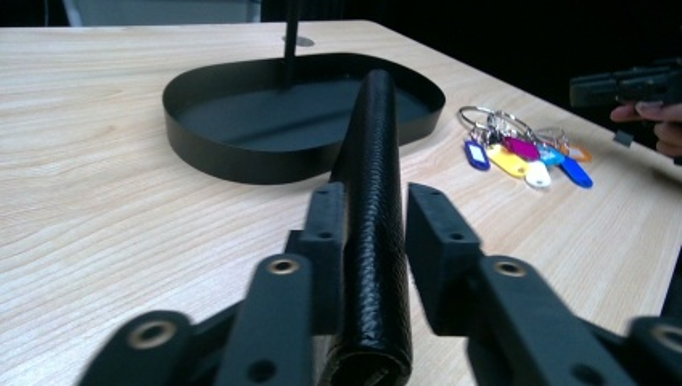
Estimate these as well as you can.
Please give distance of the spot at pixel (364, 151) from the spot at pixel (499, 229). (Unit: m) 0.160 meters
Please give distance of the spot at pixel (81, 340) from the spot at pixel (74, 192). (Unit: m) 0.106 meters
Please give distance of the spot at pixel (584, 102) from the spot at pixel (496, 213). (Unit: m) 0.204 meters
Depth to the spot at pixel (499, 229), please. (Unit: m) 0.274 meters
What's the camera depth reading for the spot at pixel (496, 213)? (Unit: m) 0.290 meters
